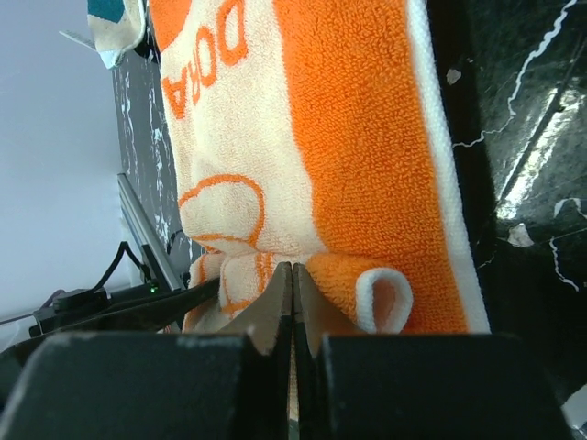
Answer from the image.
Query: What distance separates the point at column 136, row 170 from the camera?
Result: Approx. 520 mm
Query: What's the camera depth reading for the point at column 385, row 238?
Result: Approx. 115 mm
Query: Which is farther away in this picture, the point at column 378, row 181 or the teal towel at column 115, row 14?
Result: The teal towel at column 115, row 14
Query: What distance is the small roll at column 376, row 293 from the camera at?
Result: Approx. 113 mm
Query: Camera-to-point at column 371, row 109 range?
Result: Approx. 111 mm
Query: How far is the point at column 301, row 216 beyond the point at column 547, row 145 as seen from the camera?
Result: Approx. 56 mm
